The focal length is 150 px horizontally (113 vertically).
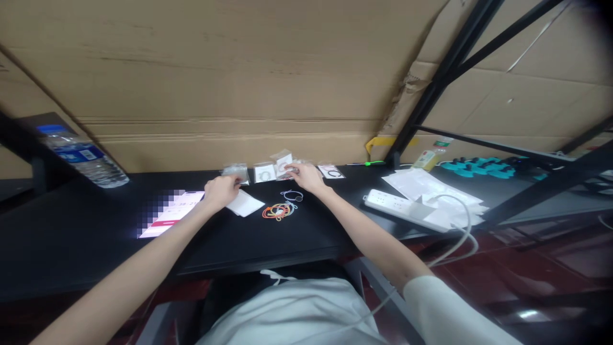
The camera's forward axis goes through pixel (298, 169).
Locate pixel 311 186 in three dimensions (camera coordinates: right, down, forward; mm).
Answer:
(34, 60, 381)

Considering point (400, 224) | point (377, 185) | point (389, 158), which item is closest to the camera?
point (400, 224)

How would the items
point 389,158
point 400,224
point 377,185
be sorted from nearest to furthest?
point 400,224
point 377,185
point 389,158

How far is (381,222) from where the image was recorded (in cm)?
37.9

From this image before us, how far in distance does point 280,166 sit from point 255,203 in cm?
18.4

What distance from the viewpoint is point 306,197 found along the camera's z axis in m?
0.423

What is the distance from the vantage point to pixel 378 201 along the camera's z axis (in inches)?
15.76

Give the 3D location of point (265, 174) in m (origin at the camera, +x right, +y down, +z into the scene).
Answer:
(-0.114, 0.026, 0.511)

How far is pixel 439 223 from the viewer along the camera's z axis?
0.345m

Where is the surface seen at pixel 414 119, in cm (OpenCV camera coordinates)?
(42.1, -23.5, 53.3)

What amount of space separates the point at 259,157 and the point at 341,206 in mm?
352

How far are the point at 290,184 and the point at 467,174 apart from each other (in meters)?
0.759

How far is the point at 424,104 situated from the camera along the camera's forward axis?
48.8 cm

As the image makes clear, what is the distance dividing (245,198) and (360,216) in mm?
297

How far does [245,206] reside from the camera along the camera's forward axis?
1.237 ft

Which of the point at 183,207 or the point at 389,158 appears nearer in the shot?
the point at 183,207

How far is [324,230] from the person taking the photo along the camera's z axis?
0.346 meters

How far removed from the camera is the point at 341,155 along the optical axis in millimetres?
606

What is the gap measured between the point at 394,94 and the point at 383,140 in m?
0.203

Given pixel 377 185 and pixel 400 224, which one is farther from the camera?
pixel 377 185

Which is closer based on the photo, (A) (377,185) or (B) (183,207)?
(B) (183,207)

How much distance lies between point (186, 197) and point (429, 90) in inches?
32.63

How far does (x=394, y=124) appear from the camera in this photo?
52.2 centimetres
